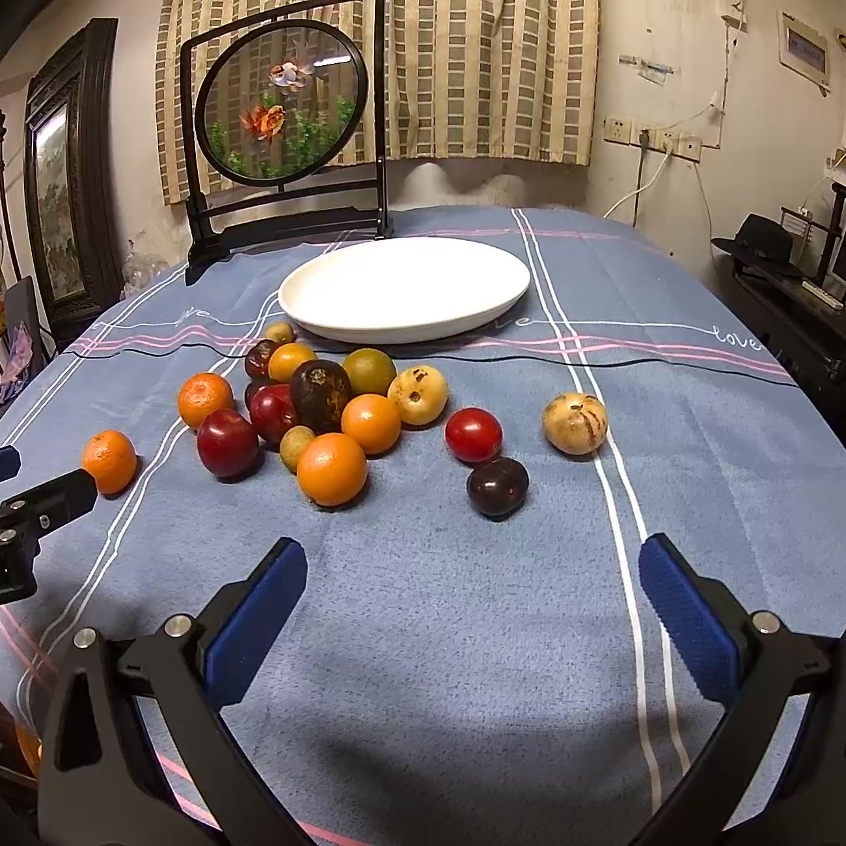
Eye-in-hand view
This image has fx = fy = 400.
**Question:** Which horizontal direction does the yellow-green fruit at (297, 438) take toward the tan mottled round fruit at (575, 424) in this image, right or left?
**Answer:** Right

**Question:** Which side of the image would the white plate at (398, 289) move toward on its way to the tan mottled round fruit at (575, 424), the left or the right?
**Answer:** Right

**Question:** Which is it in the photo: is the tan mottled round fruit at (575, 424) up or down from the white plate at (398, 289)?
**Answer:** Down

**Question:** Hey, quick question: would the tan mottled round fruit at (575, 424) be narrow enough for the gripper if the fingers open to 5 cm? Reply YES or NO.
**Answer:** YES

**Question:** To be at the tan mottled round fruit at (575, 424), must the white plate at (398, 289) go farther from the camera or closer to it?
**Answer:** Closer

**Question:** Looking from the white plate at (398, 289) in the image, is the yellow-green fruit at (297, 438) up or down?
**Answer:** Down

